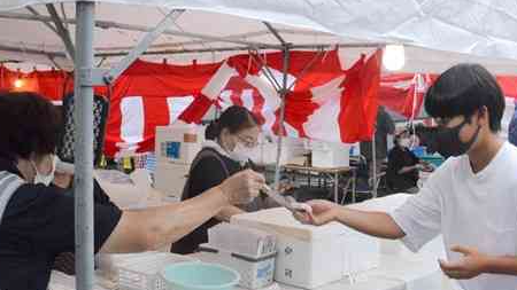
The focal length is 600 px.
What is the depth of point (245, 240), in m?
2.961
